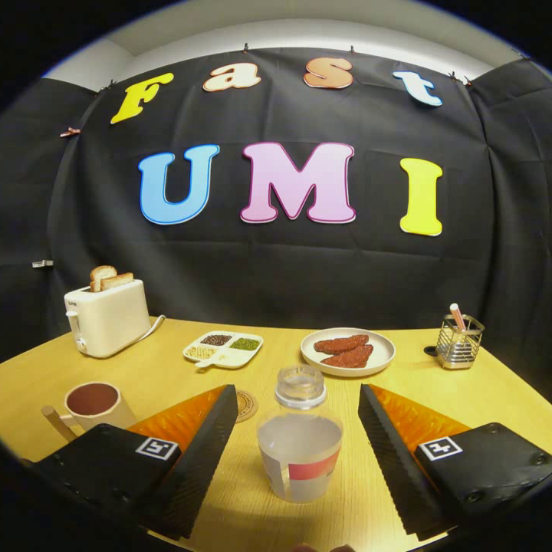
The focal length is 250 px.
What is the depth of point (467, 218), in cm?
72.0
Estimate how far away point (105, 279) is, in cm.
44.8
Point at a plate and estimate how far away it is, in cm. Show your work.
Pixel: (384, 349)
Edges: (301, 352), (395, 352)
Size in the image = 395 − 301 = 94 px
Physical size ≈ 18.9 cm
Distance = focal length × physical size / size in the image = 250 × 18.9 / 94 = 50.3 cm
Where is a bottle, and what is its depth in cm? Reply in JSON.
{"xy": [299, 430], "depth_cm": 13.8}
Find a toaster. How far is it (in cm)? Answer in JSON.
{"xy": [104, 313], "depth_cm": 41.5}
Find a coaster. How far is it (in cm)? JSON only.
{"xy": [244, 399], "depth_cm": 32.3}
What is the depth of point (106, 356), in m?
0.410
